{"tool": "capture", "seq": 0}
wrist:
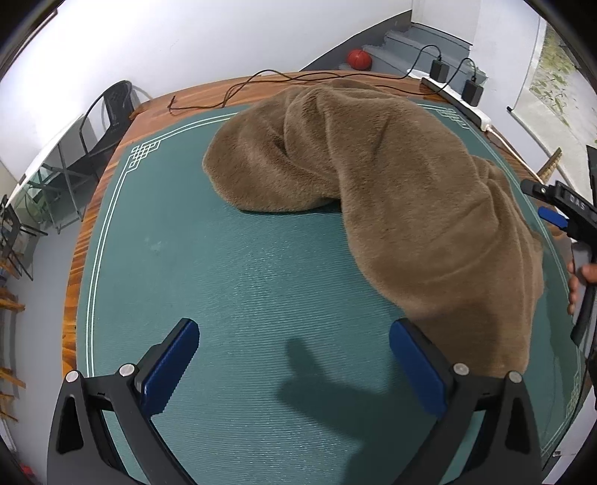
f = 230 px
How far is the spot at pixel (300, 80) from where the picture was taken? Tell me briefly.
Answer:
Somewhere near 17 inches.
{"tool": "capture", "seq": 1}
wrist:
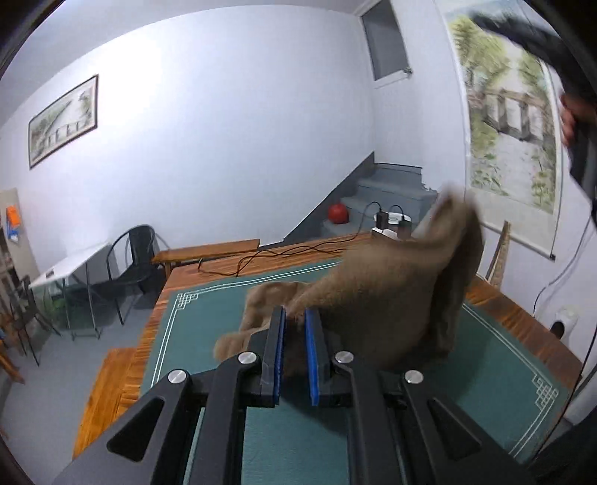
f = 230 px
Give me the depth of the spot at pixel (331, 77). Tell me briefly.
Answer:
Somewhere near 71 inches.
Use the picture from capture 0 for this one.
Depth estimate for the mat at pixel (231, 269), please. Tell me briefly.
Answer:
8 inches or so.
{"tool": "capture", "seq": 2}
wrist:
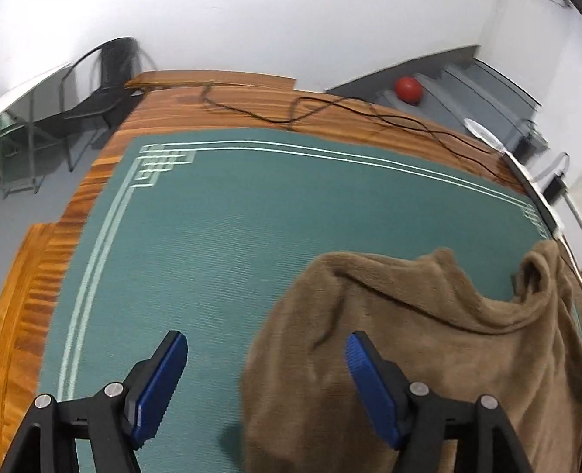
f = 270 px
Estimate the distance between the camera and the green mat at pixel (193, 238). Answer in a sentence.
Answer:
The depth is 9 inches.
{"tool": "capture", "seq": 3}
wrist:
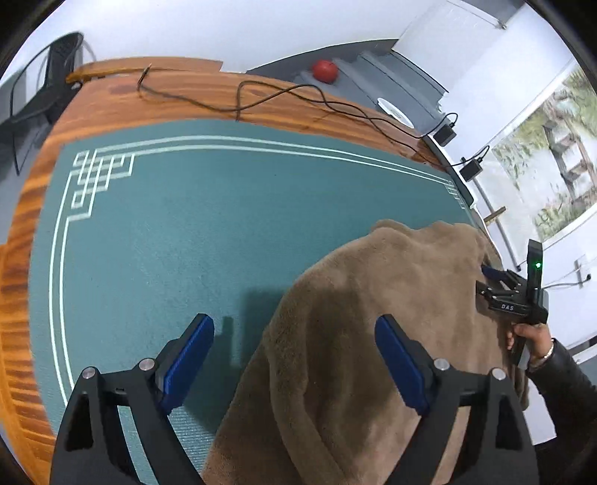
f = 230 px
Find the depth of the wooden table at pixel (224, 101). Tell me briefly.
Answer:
Close to 10 inches.
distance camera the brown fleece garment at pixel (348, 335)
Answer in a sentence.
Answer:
Its depth is about 6 inches.
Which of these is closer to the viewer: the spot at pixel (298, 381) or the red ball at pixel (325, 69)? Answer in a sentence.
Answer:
It looks like the spot at pixel (298, 381) is nearer.
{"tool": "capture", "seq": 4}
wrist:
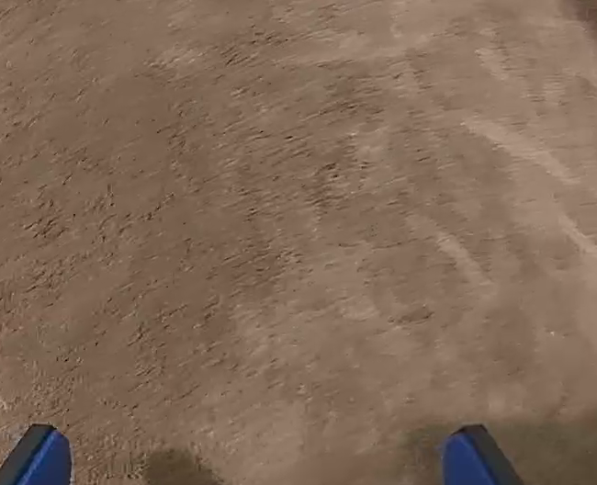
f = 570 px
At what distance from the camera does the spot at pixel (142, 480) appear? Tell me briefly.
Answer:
6 inches, roughly.
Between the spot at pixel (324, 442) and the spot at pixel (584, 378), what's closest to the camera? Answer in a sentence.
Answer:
The spot at pixel (324, 442) is nearer.
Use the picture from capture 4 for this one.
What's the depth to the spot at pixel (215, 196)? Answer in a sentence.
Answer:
That's 8 inches.
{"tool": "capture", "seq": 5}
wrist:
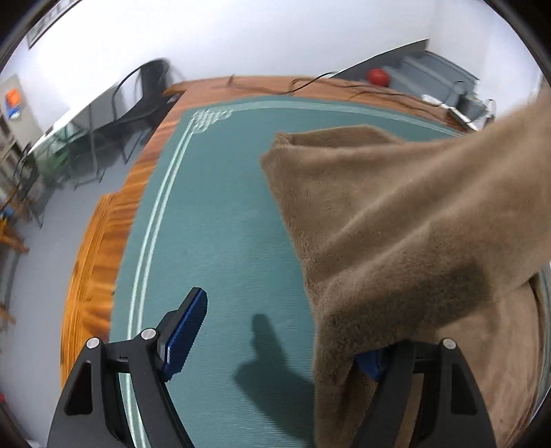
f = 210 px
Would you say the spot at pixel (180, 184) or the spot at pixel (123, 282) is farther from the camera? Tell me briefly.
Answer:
Probably the spot at pixel (180, 184).
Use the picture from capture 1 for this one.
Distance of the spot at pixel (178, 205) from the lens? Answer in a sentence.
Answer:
The camera is 74 inches from the spot at pixel (178, 205).
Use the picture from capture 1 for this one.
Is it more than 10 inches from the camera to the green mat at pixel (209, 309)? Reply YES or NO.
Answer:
YES.
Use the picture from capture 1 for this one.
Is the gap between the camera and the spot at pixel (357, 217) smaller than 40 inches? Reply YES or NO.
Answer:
NO.
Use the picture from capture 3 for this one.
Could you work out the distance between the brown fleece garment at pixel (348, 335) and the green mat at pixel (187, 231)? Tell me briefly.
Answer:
roughly 6 inches
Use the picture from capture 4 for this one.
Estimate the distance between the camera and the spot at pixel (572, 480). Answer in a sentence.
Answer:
It's about 7 inches away.
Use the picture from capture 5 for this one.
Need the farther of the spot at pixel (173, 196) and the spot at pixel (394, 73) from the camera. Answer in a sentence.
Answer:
I think the spot at pixel (394, 73).
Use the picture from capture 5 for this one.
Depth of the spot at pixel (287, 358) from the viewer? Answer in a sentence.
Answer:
That's 6 inches.
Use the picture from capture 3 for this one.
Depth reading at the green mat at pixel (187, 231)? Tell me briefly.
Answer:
6 inches, roughly.
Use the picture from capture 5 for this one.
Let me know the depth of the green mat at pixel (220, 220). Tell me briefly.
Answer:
Maybe 8 inches.
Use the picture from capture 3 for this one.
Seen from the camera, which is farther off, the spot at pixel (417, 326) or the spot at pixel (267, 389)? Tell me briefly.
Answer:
Farther: the spot at pixel (417, 326)
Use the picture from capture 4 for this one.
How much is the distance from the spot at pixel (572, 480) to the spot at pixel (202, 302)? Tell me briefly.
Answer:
Estimated: 6 inches.
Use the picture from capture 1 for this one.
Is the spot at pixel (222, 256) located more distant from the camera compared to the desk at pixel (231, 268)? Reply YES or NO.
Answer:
YES.
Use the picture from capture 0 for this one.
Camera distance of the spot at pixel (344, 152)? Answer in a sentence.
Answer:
It's about 6 inches away.
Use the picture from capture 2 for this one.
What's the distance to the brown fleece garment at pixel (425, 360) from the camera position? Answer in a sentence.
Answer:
The brown fleece garment at pixel (425, 360) sits about 7 inches away.
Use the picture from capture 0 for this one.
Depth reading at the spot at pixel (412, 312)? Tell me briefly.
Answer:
Close to 6 inches.
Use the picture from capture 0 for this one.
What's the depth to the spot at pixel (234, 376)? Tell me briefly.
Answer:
7 inches.
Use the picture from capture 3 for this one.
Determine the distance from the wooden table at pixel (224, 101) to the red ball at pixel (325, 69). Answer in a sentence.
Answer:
My estimate is 63 inches.
